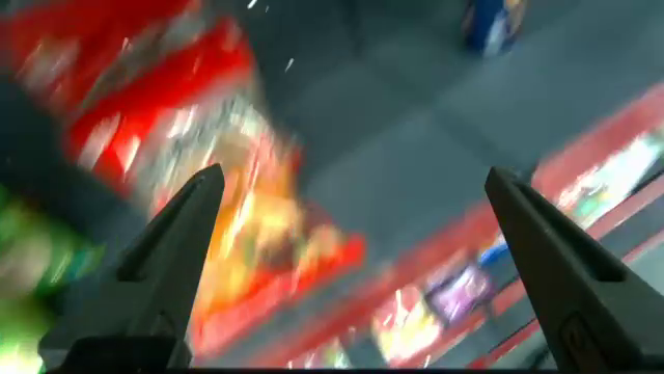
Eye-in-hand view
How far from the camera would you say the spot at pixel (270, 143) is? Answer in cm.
I'd estimate 31.2 centimeters.
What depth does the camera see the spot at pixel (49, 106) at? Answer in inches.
Approximately 13.9 inches.
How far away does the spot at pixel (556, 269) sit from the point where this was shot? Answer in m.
Roughly 0.089 meters from the viewpoint.
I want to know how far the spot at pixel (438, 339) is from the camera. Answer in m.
I'd say 0.634 meters.
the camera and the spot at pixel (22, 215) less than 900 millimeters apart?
Yes
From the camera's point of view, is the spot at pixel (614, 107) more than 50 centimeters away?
No
